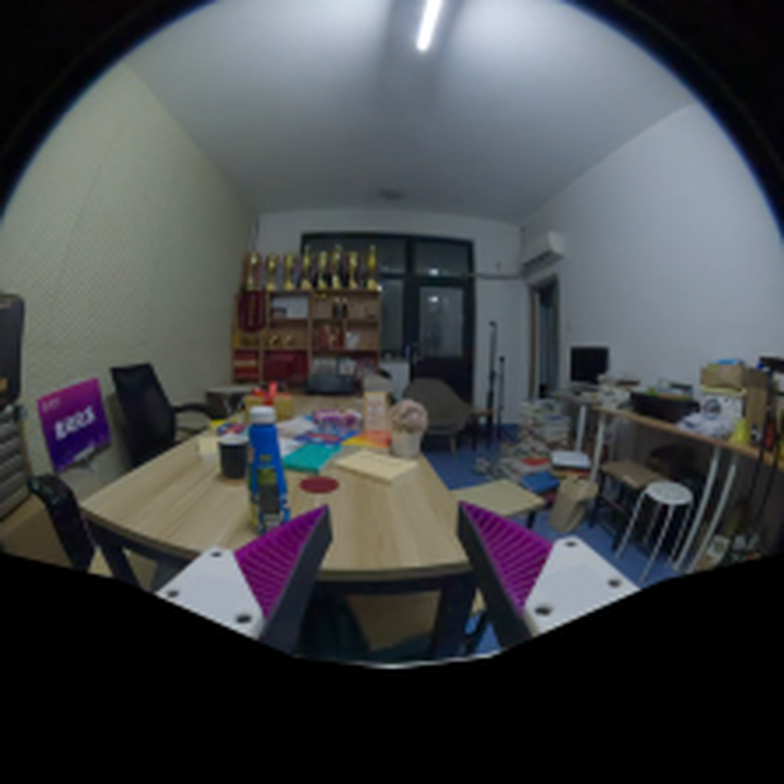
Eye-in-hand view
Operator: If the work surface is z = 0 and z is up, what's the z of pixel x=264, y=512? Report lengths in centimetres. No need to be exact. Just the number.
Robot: 4
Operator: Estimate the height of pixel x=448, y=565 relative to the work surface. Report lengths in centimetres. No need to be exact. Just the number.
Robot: 0
